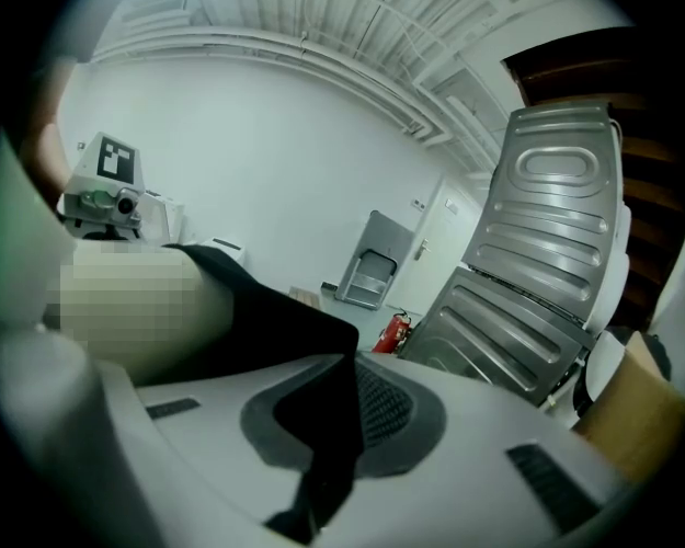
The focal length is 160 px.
est. distance the surface at (x=434, y=204) to the surface at (x=303, y=297): 2.17 m
est. distance the surface at (x=494, y=294) to the surface at (x=372, y=202): 1.72 m
est. distance the surface at (x=243, y=233) to the surface at (x=418, y=149): 2.38 m
